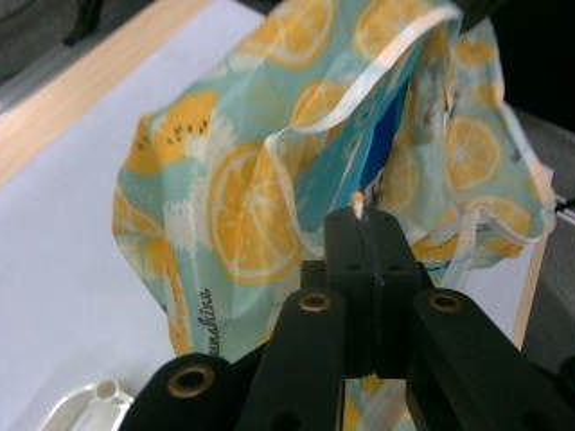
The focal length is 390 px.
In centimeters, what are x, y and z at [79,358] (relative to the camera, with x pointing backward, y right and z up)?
(-33.0, -16.9, -11.7)

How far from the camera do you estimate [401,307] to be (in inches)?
3.10

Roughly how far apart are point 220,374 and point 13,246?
15.01 inches

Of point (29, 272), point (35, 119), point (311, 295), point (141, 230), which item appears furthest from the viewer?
point (35, 119)

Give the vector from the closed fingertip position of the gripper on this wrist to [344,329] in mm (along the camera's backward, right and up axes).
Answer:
(47, -10, -13)

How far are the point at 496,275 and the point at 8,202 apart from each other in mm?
495

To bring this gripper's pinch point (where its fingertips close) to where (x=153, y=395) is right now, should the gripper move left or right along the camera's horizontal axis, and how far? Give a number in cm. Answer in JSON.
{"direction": "left", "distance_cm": 3.8}

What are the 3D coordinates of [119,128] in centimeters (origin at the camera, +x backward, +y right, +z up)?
(-42.5, -17.7, 9.2)

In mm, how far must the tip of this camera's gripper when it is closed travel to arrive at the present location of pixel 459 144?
153

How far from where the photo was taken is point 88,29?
1.261 meters

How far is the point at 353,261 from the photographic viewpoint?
8.4 centimetres

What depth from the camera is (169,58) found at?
47.4 cm

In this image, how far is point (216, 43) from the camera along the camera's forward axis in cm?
49.3

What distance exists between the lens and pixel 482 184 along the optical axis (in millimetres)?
226

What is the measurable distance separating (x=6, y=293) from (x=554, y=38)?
4.507 ft

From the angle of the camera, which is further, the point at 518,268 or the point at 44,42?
the point at 44,42

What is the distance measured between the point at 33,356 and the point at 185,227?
0.287 m

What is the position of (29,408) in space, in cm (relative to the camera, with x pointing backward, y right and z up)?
(-31.3, -19.6, -14.8)

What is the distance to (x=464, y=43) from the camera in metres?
0.230

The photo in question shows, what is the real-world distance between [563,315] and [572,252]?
0.956m

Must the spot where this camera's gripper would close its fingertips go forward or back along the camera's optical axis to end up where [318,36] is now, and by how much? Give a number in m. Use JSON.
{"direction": "forward", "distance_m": 0.043}

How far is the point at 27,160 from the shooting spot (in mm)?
404

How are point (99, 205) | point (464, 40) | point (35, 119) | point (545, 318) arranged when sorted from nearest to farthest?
point (464, 40) < point (99, 205) < point (35, 119) < point (545, 318)

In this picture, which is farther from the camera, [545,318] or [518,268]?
[545,318]

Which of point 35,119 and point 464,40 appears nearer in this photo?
point 464,40

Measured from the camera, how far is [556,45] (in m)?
1.081

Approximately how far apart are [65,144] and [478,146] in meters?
0.386
